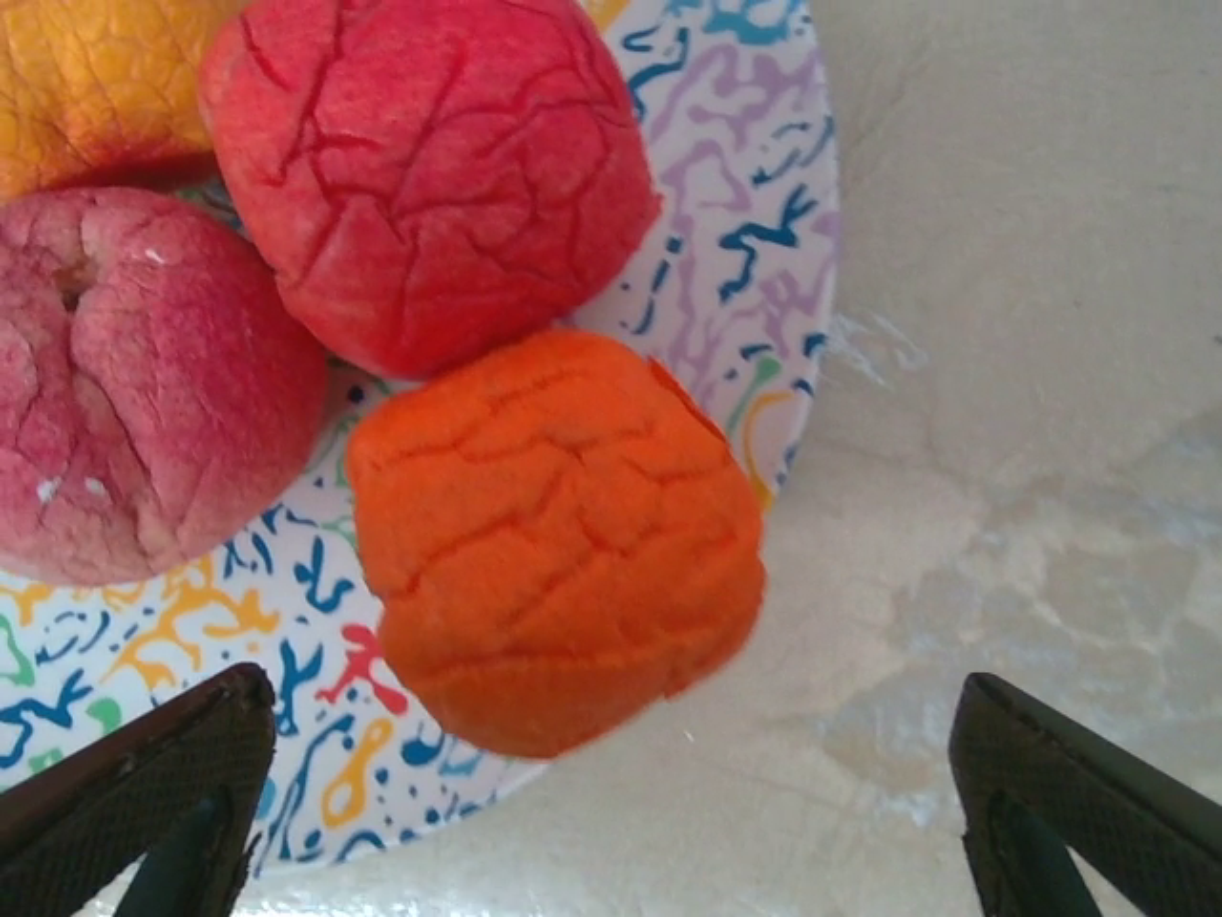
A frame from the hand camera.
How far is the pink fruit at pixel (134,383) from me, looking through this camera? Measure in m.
0.099 m
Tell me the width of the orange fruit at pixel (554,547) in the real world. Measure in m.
0.050 m
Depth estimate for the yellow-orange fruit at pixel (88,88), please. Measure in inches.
4.2 in
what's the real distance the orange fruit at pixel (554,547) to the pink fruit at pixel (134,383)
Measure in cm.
6.0 cm
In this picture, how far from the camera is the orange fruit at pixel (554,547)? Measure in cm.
9.1 cm
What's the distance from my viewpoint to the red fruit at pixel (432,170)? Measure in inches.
3.7 in
